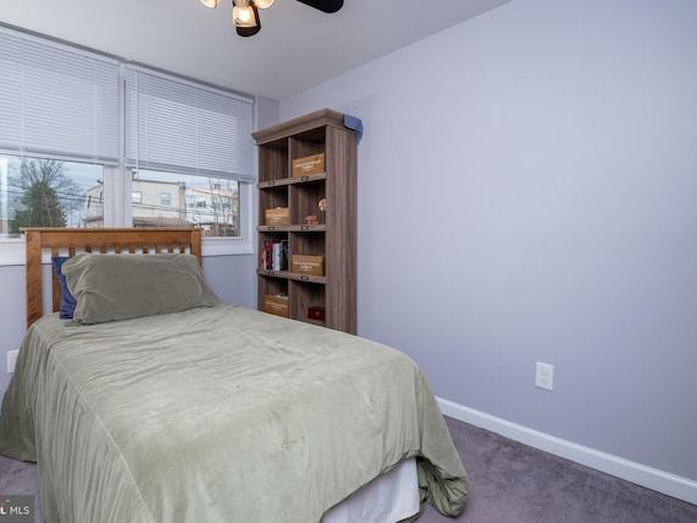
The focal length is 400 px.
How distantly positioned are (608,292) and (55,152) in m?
3.11

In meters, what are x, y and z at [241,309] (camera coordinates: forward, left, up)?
(2.38, 0.64, -0.29)

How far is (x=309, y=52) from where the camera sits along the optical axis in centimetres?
260

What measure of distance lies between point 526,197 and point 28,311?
111 inches

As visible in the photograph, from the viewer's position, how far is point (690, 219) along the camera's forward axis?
165cm

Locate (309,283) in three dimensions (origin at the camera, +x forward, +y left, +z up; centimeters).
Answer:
(312, 31, -17)

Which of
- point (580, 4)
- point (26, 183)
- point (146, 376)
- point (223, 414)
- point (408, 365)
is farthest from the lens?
point (26, 183)

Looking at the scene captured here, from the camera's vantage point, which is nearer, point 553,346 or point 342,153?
point 553,346

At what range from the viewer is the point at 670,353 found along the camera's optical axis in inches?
66.9

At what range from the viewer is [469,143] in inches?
90.5

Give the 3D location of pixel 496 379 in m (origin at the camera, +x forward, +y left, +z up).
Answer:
(2.24, -0.83, -0.66)

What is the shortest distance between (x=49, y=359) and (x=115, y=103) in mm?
1806

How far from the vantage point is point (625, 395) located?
1.81 metres

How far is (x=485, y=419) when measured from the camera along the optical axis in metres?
2.29

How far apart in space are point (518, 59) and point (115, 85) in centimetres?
249

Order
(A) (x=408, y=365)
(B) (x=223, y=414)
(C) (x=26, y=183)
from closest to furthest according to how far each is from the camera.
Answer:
(B) (x=223, y=414)
(A) (x=408, y=365)
(C) (x=26, y=183)

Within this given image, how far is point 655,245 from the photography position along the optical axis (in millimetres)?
1723

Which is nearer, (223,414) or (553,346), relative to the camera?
(223,414)

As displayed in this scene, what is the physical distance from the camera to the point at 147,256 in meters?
2.34

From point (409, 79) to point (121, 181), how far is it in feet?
6.74

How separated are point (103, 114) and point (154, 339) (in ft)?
5.66

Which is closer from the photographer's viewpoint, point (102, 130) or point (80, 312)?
point (80, 312)

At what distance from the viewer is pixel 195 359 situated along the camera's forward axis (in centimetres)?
147
